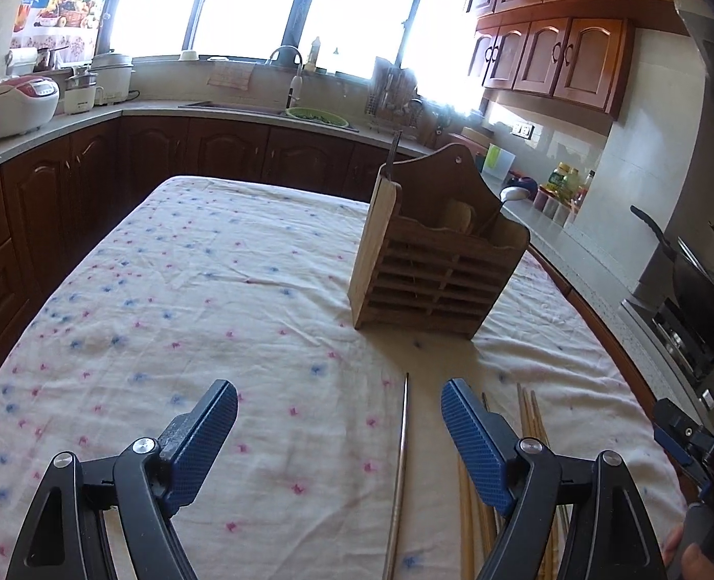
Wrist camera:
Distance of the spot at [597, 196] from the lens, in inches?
about 30.1 in
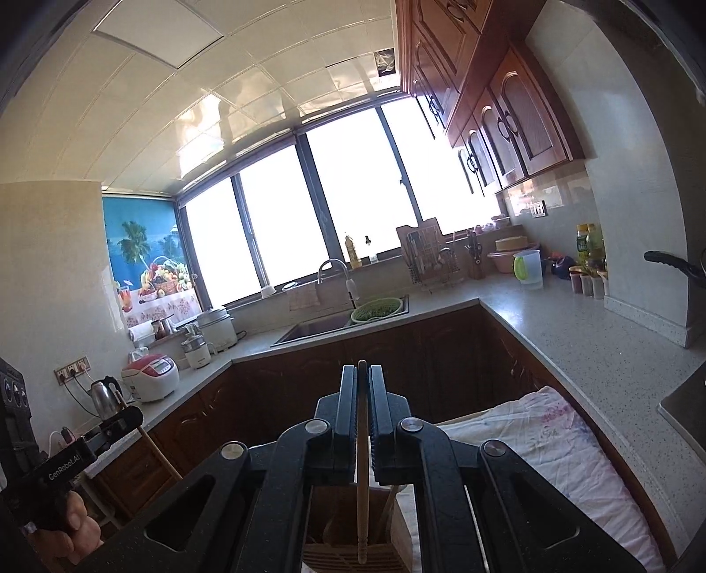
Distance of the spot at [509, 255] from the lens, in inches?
about 52.0 in
